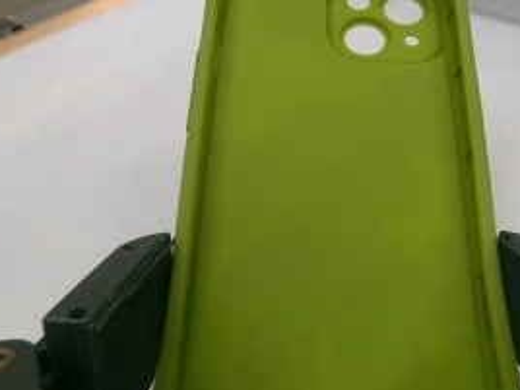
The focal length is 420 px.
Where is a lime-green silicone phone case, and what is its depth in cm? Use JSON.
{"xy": [336, 363], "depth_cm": 8.5}
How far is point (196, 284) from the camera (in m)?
0.091
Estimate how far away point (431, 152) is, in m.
0.100
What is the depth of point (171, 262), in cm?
8.9
